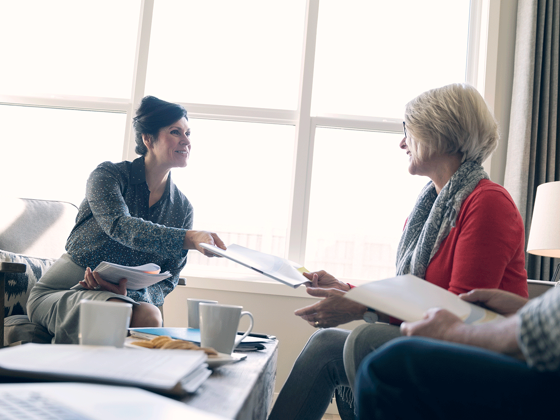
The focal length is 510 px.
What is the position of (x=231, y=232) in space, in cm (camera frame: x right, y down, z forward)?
(-29, 13, 305)

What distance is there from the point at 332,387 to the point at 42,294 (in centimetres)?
110

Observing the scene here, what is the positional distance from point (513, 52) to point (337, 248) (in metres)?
1.55

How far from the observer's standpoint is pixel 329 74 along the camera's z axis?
10.2ft

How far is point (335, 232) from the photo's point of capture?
3004mm

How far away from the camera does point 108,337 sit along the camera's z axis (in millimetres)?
859

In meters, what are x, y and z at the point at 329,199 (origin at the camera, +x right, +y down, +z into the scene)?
(0.30, -0.06, 3.02)

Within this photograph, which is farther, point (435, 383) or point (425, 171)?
point (425, 171)

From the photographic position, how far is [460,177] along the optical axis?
1473 millimetres

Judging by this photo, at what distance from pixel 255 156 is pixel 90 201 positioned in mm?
1248

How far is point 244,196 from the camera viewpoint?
3.06 meters

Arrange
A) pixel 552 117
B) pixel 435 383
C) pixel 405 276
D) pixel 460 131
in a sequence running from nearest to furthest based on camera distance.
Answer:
pixel 435 383
pixel 405 276
pixel 460 131
pixel 552 117

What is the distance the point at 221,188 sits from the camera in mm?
3071

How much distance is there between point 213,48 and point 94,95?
2.57 ft

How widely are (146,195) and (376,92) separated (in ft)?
5.29

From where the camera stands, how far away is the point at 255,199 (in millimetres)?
3049

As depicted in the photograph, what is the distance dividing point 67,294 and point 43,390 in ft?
4.15

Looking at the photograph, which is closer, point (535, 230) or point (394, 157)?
point (535, 230)

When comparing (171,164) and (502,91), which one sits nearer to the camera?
(171,164)

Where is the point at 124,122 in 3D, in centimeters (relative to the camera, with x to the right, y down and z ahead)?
(-93, -53, 309)

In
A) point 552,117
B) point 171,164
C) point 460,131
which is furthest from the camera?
point 552,117

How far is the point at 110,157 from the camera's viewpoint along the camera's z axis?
3.12m

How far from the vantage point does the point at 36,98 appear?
3140 mm
